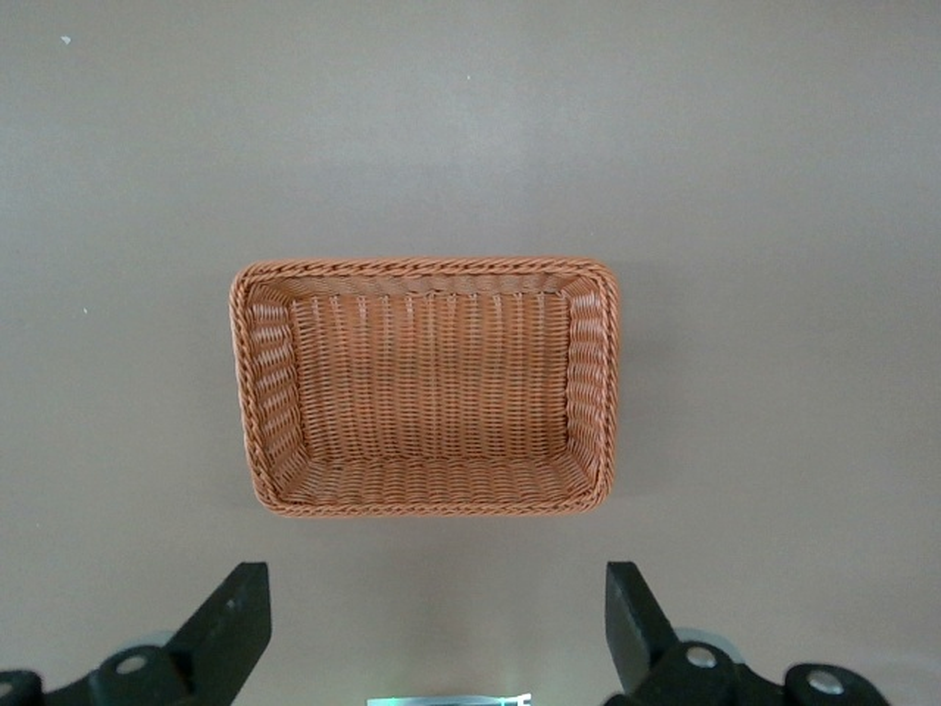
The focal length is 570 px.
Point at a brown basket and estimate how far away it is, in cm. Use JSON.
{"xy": [427, 386], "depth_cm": 57.9}
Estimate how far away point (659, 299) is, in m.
0.561
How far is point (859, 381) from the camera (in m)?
0.582
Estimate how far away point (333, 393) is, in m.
0.578
